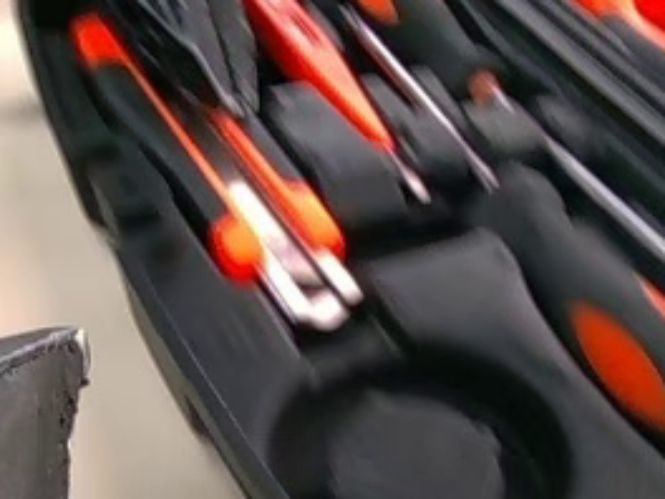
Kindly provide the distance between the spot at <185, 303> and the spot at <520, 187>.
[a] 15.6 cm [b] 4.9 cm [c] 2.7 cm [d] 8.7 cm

d

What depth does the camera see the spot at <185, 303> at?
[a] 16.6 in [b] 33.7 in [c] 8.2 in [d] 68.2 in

c

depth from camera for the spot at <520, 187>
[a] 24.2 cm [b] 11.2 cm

a

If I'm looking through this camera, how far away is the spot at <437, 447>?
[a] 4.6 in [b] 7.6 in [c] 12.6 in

b

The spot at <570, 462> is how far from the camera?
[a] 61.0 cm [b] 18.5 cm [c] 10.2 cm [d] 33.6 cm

b

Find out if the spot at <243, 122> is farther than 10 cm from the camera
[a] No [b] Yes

b

